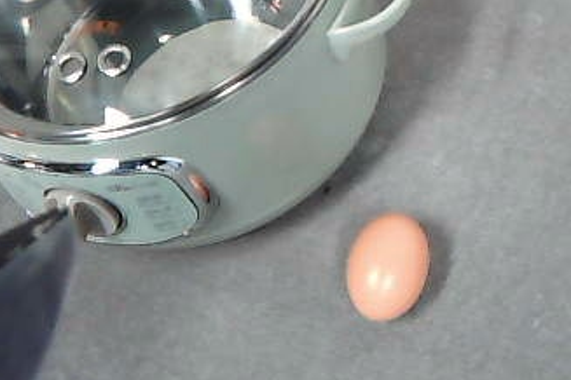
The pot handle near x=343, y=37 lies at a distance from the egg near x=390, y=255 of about 11.6 centimeters.
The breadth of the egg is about 4.3 centimeters.
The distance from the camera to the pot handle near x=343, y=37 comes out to 39.7 centimeters.
